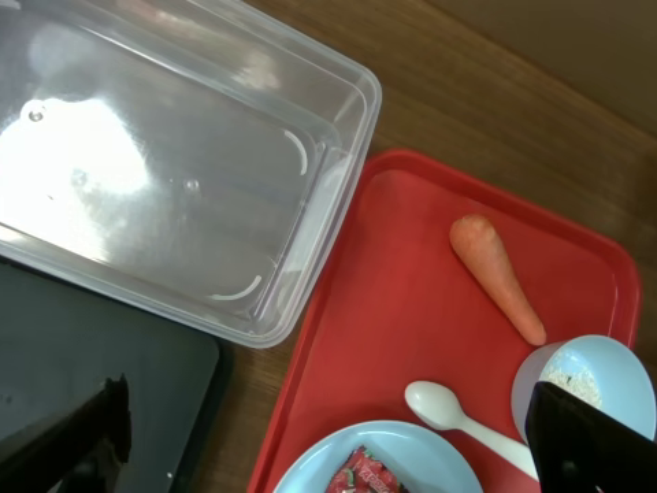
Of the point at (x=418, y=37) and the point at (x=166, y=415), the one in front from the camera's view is the point at (x=166, y=415).
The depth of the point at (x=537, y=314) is 15.8 inches.
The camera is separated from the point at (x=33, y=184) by 12.5 inches.
